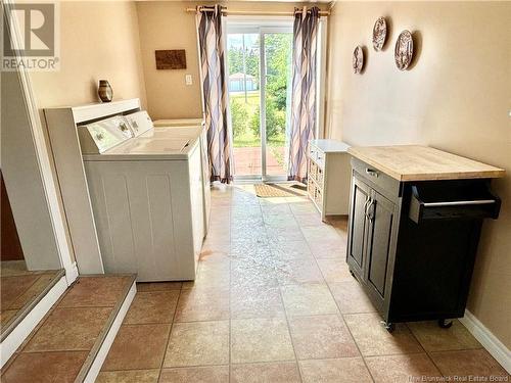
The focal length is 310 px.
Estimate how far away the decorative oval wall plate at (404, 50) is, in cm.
215.6
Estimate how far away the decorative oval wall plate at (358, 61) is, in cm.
295.5
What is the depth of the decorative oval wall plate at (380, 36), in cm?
250.8
